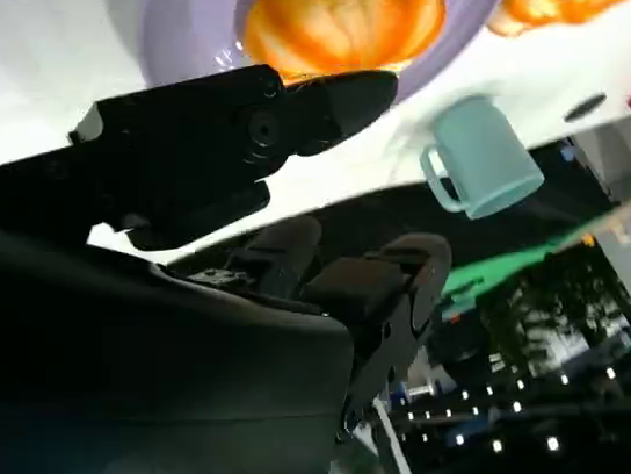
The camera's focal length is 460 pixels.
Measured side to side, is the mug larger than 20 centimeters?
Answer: no
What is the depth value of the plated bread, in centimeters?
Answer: 19.3 centimeters
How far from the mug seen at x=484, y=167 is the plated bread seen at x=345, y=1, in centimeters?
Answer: 24.1 centimeters
